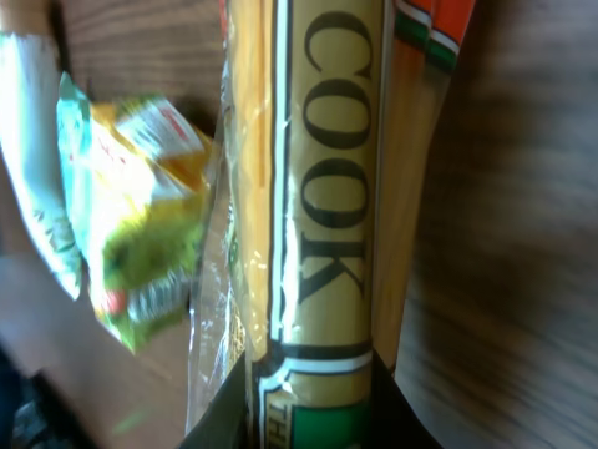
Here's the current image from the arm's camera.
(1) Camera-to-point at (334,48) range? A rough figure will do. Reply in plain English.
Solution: The point at (334,48) appears at a camera distance of 6 cm.
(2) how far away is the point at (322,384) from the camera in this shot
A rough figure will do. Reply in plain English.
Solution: The depth at the point at (322,384) is 7 cm.
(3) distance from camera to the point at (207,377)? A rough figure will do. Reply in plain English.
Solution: Seen from the camera, the point at (207,377) lies at a depth of 26 cm.
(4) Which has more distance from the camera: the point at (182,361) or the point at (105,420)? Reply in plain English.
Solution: Comparing how far the point at (105,420) and the point at (182,361) are from the camera, the farther is the point at (105,420).
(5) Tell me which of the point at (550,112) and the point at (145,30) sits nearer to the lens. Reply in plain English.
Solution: Measured from the camera, the closer of the point at (550,112) and the point at (145,30) is the point at (550,112).
